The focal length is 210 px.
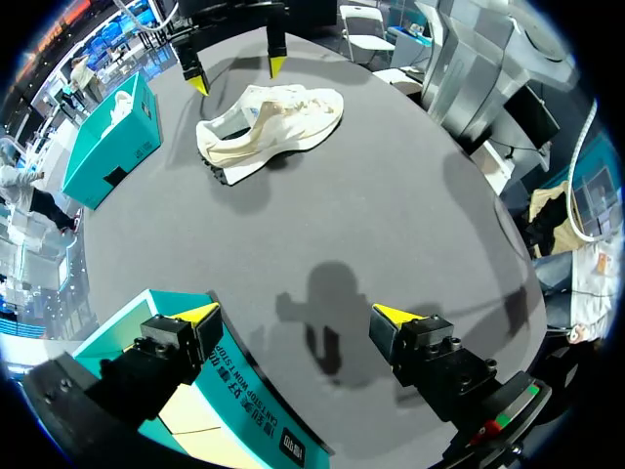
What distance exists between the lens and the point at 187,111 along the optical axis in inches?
16.80

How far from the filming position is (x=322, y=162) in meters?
0.354

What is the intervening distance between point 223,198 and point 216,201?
1.4 centimetres

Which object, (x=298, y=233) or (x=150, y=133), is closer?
(x=298, y=233)

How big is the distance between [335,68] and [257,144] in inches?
15.87

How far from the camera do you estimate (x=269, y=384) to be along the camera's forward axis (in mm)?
251

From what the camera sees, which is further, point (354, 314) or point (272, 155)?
point (272, 155)

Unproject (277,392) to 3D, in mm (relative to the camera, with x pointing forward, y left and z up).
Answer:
(247, 43, -243)

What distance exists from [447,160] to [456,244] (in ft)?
0.620

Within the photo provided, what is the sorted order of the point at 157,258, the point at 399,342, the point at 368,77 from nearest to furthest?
the point at 399,342
the point at 157,258
the point at 368,77

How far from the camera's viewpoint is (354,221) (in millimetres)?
320

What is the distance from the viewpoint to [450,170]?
344 mm

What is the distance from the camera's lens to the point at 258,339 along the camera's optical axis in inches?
10.77

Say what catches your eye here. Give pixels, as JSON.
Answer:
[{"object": "white lace-up sneaker", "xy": [269, 121]}]

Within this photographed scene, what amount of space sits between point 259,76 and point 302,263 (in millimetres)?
528

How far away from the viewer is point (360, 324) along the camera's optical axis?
27.5cm

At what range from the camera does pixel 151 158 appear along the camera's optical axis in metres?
0.384

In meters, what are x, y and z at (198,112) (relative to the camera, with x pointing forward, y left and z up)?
(0.419, 0.280, 0.316)
